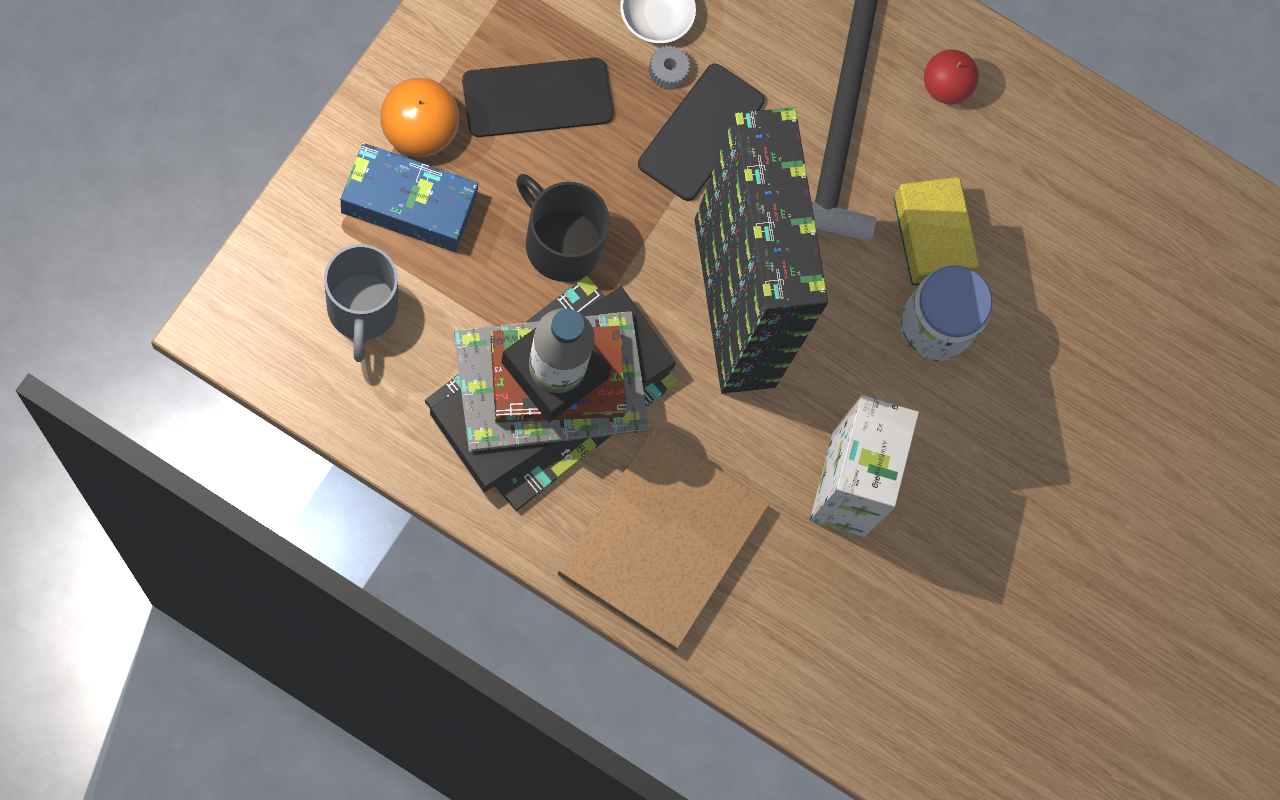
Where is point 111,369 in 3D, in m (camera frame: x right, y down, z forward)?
(-0.765, -0.044, 3.239)

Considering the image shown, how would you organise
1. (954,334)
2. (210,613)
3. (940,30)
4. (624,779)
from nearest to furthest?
(624,779)
(954,334)
(940,30)
(210,613)

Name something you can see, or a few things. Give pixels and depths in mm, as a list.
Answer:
- gear (665, 74): 2425 mm
- phone (698, 132): 2425 mm

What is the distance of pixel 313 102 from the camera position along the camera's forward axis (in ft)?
11.073

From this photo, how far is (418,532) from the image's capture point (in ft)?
10.578

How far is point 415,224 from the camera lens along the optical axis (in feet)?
7.634

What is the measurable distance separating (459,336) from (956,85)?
61.0 centimetres

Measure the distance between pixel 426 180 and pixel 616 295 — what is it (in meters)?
0.233

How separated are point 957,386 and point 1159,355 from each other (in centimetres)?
22.8

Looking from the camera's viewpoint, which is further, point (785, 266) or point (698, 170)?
point (698, 170)

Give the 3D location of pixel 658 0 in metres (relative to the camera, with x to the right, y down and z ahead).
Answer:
(0.020, -0.440, 2.465)

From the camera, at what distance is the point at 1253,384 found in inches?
95.52

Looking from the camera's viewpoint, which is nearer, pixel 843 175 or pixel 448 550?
pixel 843 175

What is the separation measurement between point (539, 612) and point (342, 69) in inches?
34.69

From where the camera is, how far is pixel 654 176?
240.7cm

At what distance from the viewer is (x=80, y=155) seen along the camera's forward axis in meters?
3.316

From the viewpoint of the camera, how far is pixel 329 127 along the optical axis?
239.2 cm

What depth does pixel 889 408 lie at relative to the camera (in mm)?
2216
